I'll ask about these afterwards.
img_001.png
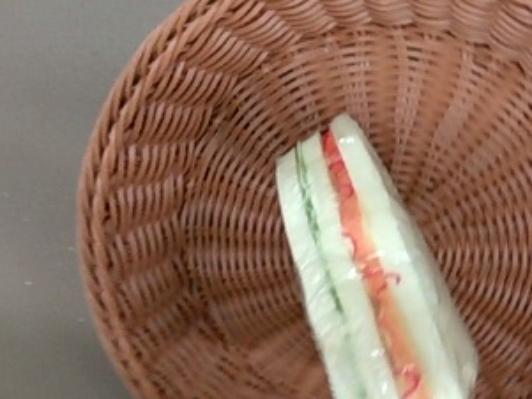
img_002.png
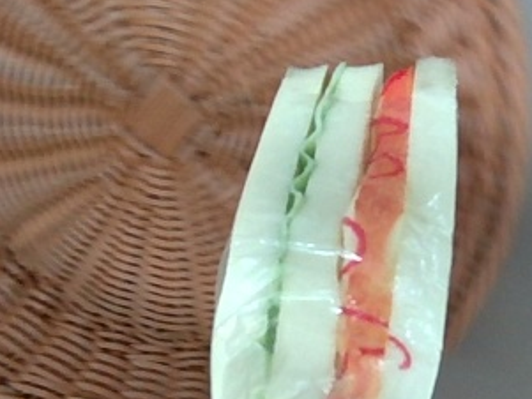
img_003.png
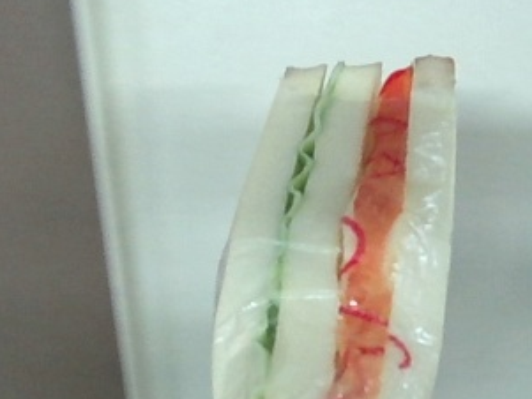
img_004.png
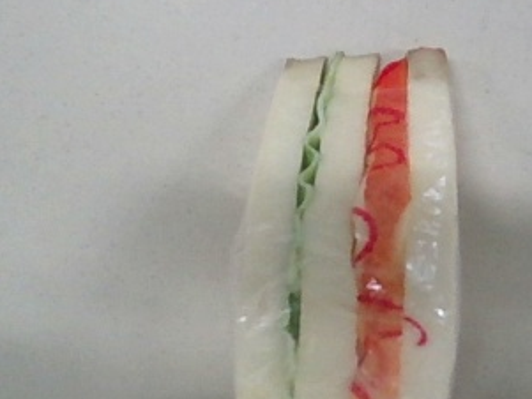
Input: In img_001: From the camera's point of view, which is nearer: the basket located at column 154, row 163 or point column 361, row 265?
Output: point column 361, row 265
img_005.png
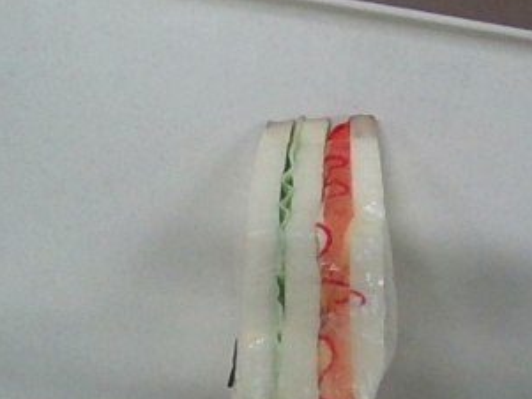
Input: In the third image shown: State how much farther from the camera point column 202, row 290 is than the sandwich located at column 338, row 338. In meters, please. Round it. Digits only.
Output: 0.16
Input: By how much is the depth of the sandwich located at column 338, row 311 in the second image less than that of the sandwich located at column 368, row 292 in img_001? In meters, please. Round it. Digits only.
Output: 0.15
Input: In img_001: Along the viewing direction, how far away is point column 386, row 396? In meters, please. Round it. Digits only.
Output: 0.26
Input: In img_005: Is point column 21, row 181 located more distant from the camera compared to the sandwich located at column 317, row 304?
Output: Yes
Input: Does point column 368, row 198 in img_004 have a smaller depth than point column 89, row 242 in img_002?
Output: Yes
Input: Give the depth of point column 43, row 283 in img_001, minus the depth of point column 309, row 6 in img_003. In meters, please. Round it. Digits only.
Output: 0.15
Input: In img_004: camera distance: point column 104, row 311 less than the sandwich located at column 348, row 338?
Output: No
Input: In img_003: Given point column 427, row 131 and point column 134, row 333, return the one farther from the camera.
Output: point column 134, row 333
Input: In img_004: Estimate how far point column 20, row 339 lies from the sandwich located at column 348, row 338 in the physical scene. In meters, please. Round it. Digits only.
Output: 0.14
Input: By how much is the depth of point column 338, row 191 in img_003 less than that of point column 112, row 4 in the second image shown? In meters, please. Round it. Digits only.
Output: 0.15
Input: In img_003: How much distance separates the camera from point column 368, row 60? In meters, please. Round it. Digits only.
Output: 0.26
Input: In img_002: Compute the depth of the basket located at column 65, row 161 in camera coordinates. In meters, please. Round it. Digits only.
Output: 0.33
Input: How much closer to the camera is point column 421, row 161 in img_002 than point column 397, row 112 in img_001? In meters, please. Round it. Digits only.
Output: 0.18
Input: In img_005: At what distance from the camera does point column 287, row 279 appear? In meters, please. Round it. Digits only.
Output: 0.23
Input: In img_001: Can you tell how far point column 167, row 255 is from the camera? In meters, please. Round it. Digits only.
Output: 0.37
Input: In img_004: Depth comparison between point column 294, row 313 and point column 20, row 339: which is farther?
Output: point column 20, row 339
